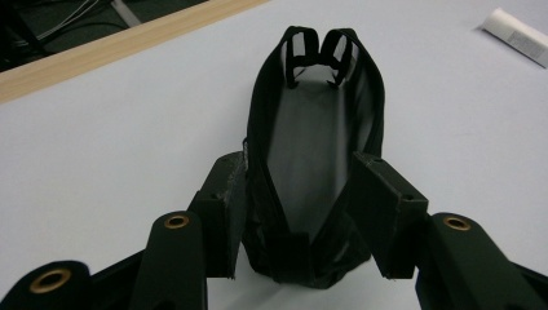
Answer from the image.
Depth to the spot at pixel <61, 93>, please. 29.1 cm.
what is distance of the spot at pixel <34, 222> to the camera 21.0 cm.
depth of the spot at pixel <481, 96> 28.7 cm.
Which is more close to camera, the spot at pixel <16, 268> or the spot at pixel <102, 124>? The spot at pixel <16, 268>.
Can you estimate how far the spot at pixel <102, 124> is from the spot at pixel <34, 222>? 10.0 cm.
